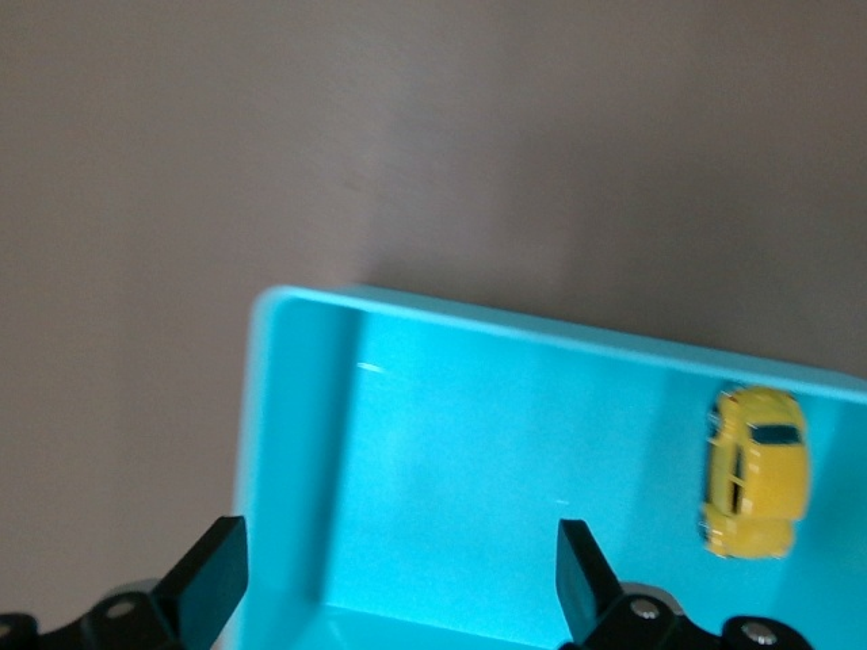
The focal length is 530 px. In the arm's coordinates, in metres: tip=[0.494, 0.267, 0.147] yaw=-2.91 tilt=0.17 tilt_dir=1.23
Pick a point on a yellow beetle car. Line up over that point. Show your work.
Yellow beetle car: at (756, 484)
Going straight down, the gripper lands at: (443, 378)
Offset right in the picture ≈ 0.165 m
Offset up in the picture ≈ -0.044 m
Picture right, in the arm's axes = (cos(yaw), sin(yaw)) = (cos(-2.91), sin(-2.91)) = (-0.973, -0.230)
Picture up, in the arm's axes = (-sin(yaw), cos(yaw)) = (0.230, -0.973)
Move = offset right × picture right + offset up × picture up = 0.165 × (-0.973, -0.230) + (-0.044) × (0.230, -0.973) = (-0.171, 0.005) m
Target = tip + move = (0.494, 0.267) + (-0.171, 0.005) = (0.323, 0.272) m
Distance to move = √((-0.171)² + 0.005²) = 0.171 m
Already lined up (within 0.02 m)? 0.171 ≥ 0.02, so no
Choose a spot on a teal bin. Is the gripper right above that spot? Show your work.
Teal bin: at (426, 434)
Going straight down, the gripper lands at: (443, 378)
Offset right in the picture ≈ -0.011 m
Offset up in the picture ≈ -0.034 m
Picture right, in the arm's axes = (cos(yaw), sin(yaw)) = (cos(-2.91), sin(-2.91)) = (-0.973, -0.230)
Picture up, in the arm's axes = (-sin(yaw), cos(yaw)) = (0.230, -0.973)
Move = offset right × picture right + offset up × picture up = -0.011 × (-0.973, -0.230) + (-0.034) × (0.230, -0.973) = (0.003, 0.036) m
Target = tip + move = (0.494, 0.267) + (0.003, 0.036) = (0.497, 0.303) m
Distance to move = √(0.003² + 0.036²) = 0.036 m
Lined up (within 0.02 m)? 0.036 ≥ 0.02, so no
